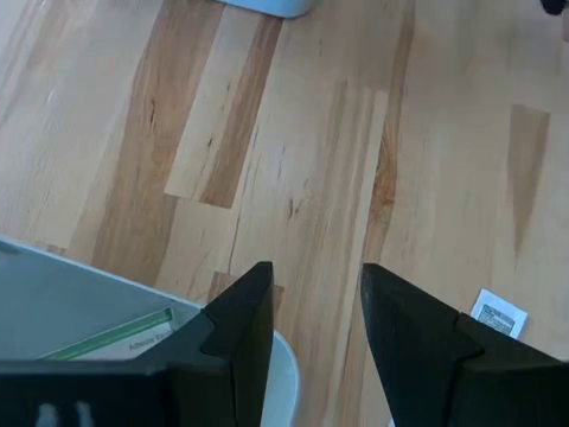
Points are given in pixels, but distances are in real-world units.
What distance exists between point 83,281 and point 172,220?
0.06 meters

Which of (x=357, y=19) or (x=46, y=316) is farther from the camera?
(x=357, y=19)

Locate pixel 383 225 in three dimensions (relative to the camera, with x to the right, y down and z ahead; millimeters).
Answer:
(65, 8, 251)

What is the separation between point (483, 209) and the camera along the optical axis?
0.26m

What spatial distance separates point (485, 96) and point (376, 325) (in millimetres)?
257

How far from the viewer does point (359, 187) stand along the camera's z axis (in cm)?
25.6

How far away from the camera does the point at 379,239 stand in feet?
0.81

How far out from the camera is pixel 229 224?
24.2cm

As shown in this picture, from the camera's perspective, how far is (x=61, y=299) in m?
0.22

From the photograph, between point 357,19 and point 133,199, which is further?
point 357,19

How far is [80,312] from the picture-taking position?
21.8 centimetres

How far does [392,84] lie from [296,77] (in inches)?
2.78

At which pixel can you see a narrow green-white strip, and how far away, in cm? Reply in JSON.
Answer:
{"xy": [101, 342], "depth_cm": 21.4}

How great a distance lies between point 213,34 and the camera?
0.904 ft

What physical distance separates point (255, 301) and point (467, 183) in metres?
0.23

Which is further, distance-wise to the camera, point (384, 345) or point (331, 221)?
point (331, 221)

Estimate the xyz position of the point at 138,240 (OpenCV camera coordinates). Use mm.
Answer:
(-89, 16, 234)

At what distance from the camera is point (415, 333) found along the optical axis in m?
0.07
